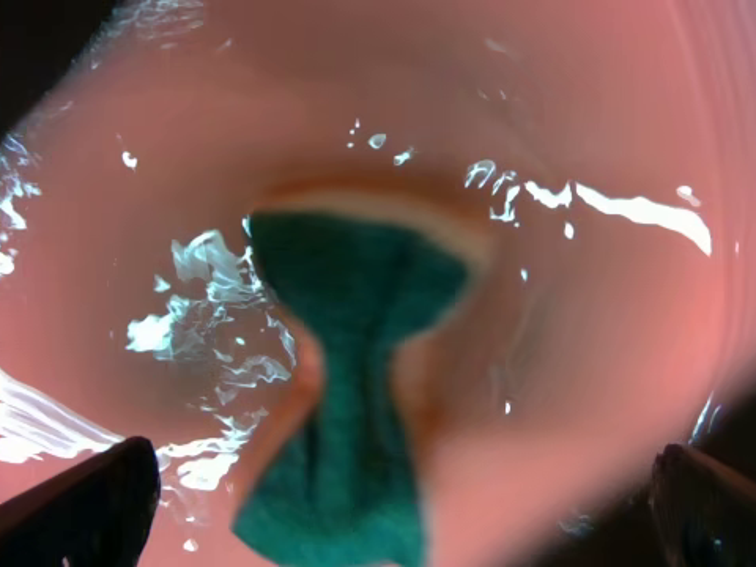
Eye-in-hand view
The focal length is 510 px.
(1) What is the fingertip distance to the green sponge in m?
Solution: 0.045 metres
